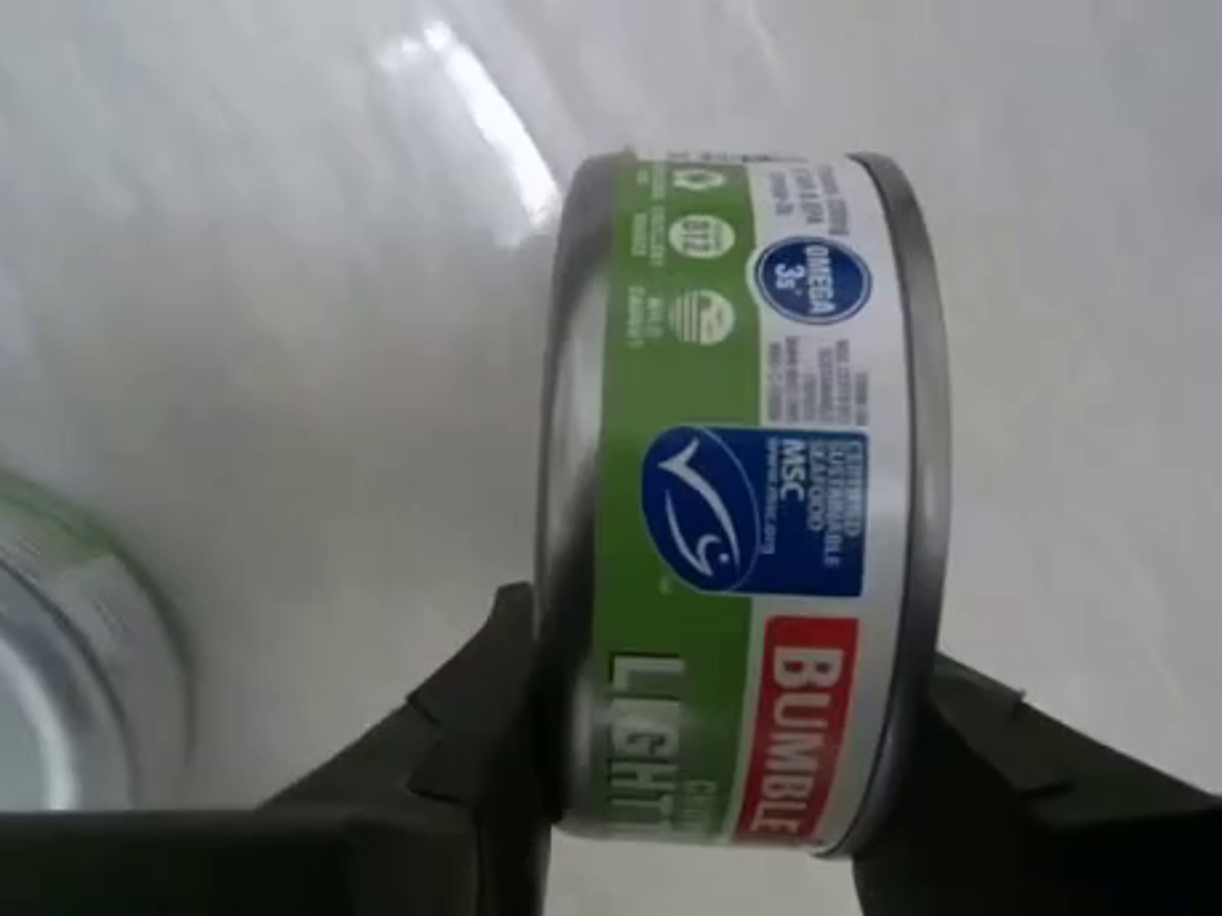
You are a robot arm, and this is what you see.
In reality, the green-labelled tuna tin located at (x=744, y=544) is 3.4 cm wide.
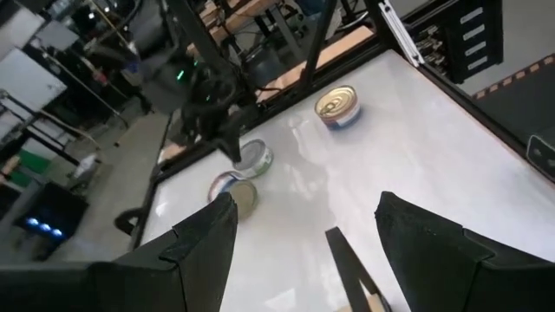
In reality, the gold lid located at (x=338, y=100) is 8.1 cm wide.
